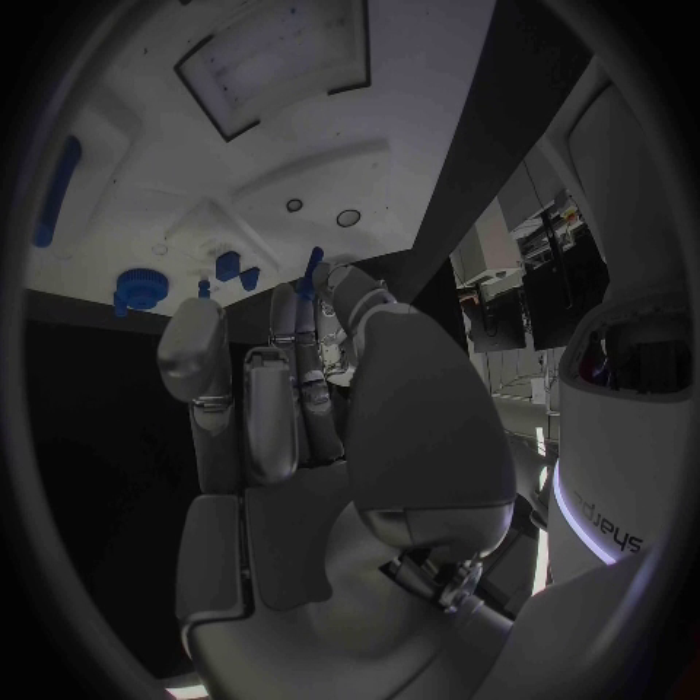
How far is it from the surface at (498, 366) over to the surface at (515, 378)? About 308 mm, straight-line.
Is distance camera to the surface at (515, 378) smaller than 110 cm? nope
